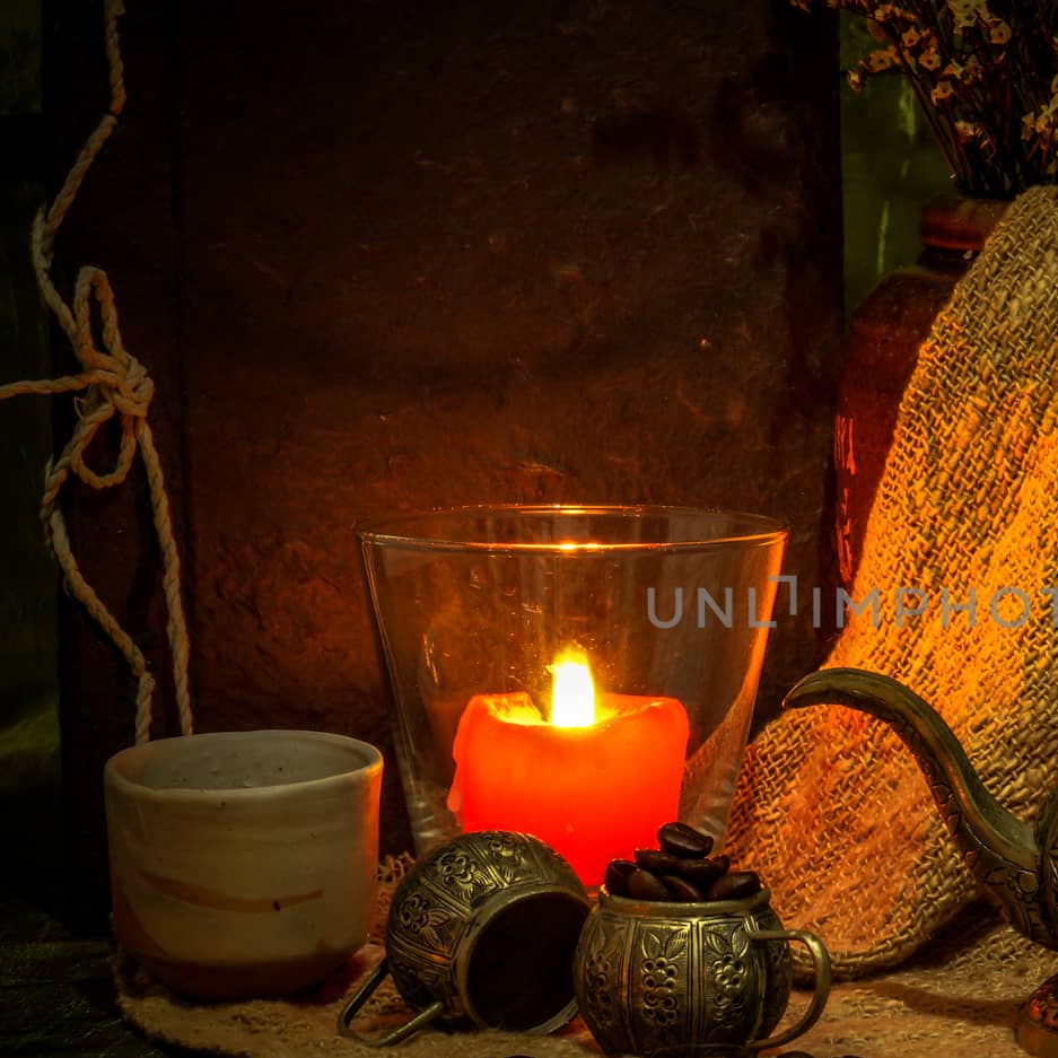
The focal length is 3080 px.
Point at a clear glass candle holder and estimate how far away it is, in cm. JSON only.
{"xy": [571, 669], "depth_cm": 71.0}
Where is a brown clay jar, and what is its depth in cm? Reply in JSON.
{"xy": [893, 356], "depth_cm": 78.0}
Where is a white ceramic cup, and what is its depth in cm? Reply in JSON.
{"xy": [244, 858], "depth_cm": 67.4}
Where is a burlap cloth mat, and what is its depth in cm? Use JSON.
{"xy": [1054, 478], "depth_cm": 72.2}
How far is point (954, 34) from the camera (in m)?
0.766
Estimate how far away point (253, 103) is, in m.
0.768
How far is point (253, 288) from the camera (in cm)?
77.3
